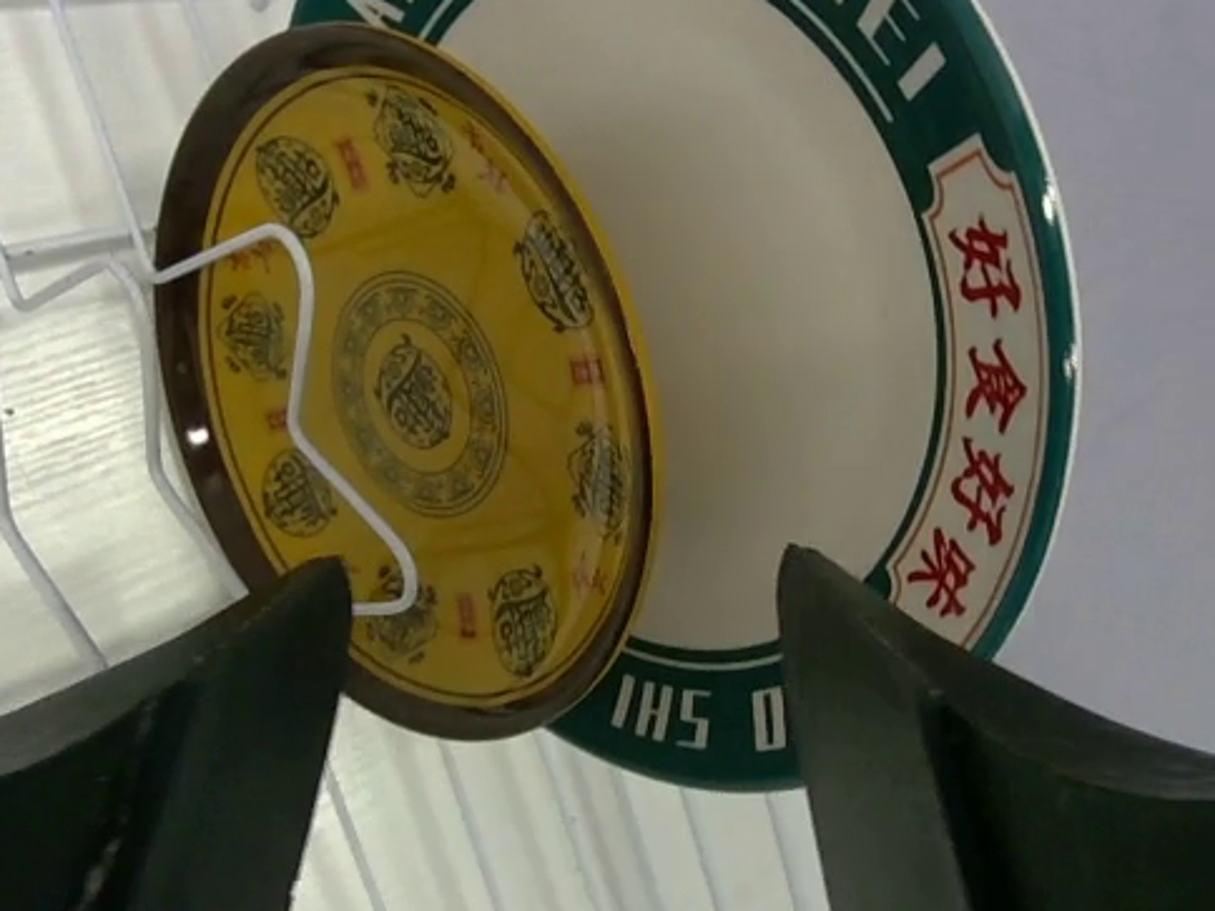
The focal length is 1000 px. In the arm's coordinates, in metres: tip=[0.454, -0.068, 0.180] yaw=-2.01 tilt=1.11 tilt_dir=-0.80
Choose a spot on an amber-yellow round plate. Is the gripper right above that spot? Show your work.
Amber-yellow round plate: pixel (478, 375)
Where the gripper would land: (262, 576)
Error right in the image ≈ 0.013 m
Error up in the image ≈ 0.040 m
Image right, in the arm's axes = (cos(yaw), sin(yaw)) = (cos(-2.01), sin(-2.01)) = (-0.425, -0.905)
Image up, in the arm's axes = (-sin(yaw), cos(yaw)) = (0.905, -0.425)
Move = error right · image right + error up · image up = 0.013 · (-0.425, -0.905) + 0.040 · (0.905, -0.425) = (0.031, -0.029) m
New position = tip + move = (0.454, -0.068) + (0.031, -0.029) = (0.485, -0.097) m
Distance to move = √(0.031² + (-0.029)²) = 0.042 m
Lined up (within 0.02 m)? 0.042 ≥ 0.02, so no
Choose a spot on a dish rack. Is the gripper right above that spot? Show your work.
Dish rack: pixel (8, 36)
Where the gripper would land: (262, 576)
Error right in the image ≈ -0.069 m
Error up in the image ≈ 0.135 m
Image right, in the arm's axes = (cos(yaw), sin(yaw)) = (cos(-2.01), sin(-2.01)) = (-0.425, -0.905)
Image up, in the arm's axes = (-sin(yaw), cos(yaw)) = (0.905, -0.425)
Move = error right · image right + error up · image up = -0.069 · (-0.425, -0.905) + 0.135 · (0.905, -0.425) = (0.151, 0.005) m
New position = tip + move = (0.454, -0.068) + (0.151, 0.005) = (0.605, -0.063) m
Distance to move = √(0.151² + 0.005²) = 0.151 m
Lined up (within 0.02 m)? 0.151 ≥ 0.02, so no
